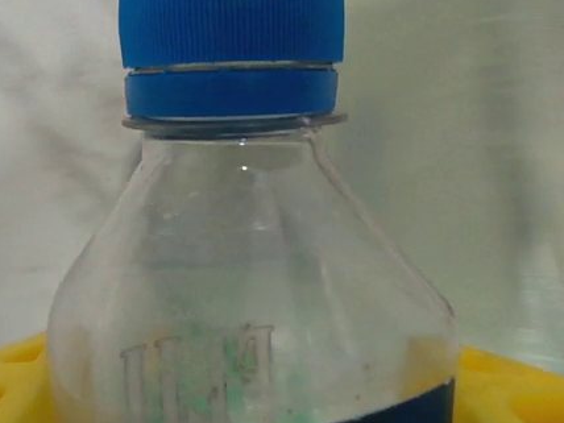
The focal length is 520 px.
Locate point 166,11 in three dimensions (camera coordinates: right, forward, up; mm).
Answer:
(-15, 67, 27)

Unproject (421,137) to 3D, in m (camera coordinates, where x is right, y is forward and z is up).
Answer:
(0.115, 0.435, 0.061)

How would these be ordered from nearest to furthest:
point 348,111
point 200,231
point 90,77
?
point 200,231 → point 90,77 → point 348,111

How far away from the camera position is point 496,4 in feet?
1.089

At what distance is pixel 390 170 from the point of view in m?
0.454

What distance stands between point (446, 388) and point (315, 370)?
0.021 metres

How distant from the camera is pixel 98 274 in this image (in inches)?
2.77

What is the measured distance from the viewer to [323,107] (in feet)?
0.248

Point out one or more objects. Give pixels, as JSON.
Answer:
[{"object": "clear bottle", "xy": [248, 322]}]

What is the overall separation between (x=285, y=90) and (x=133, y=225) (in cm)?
2.8

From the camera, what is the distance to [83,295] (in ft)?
0.228

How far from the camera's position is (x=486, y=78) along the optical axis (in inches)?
15.10

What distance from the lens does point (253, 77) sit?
68 millimetres

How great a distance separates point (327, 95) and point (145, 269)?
0.036m

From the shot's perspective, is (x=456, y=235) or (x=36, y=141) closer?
(x=36, y=141)

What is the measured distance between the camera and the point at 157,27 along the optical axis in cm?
6.8

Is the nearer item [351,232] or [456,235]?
[351,232]

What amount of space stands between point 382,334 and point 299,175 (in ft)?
0.079
